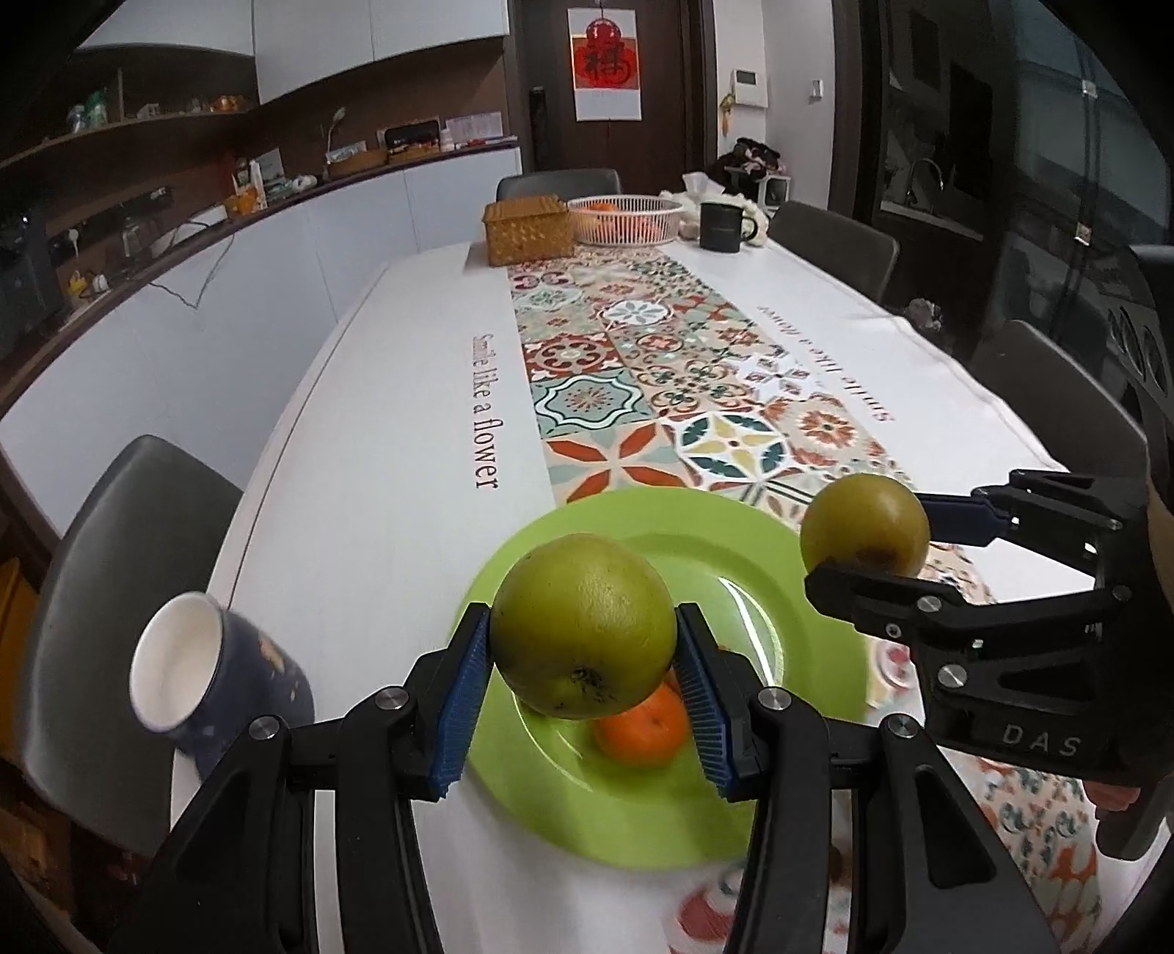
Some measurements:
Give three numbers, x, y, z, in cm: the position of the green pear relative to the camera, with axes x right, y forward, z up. 0.0, 9.5, -2.7
